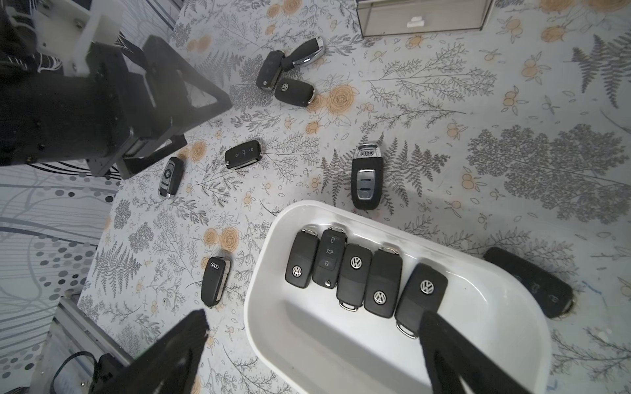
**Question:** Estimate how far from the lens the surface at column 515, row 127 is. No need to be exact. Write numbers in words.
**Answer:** Twenty-four centimetres.

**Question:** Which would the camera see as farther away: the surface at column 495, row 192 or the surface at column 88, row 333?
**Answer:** The surface at column 88, row 333.

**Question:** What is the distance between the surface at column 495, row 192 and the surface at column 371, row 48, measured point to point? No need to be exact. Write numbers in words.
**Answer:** Twenty-four centimetres.

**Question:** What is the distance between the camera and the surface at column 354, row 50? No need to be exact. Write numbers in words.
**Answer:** Thirty-three centimetres.

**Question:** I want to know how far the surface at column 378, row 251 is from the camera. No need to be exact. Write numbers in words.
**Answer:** Twenty-five centimetres.

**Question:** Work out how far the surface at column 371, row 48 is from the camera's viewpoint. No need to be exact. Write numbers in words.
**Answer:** Thirty-two centimetres.

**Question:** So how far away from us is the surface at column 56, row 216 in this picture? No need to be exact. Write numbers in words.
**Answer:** Forty-seven centimetres.

